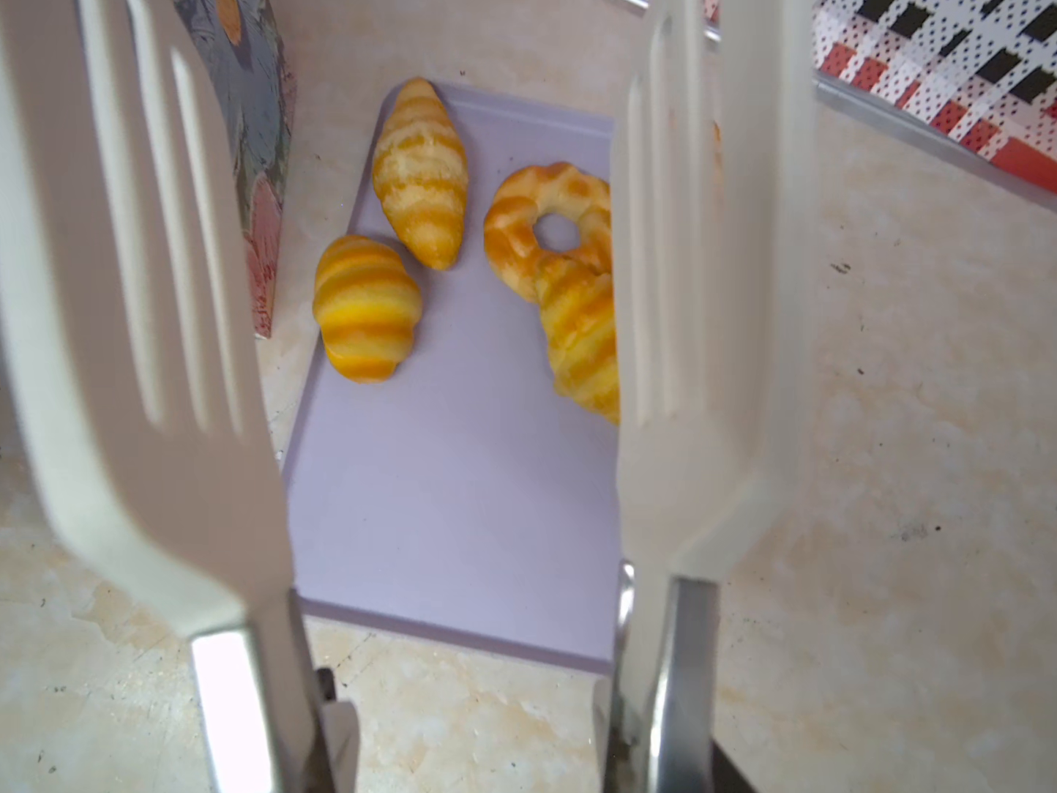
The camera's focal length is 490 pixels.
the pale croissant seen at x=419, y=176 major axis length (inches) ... 5
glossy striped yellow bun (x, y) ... x=366, y=318
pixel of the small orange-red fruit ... Not visible.
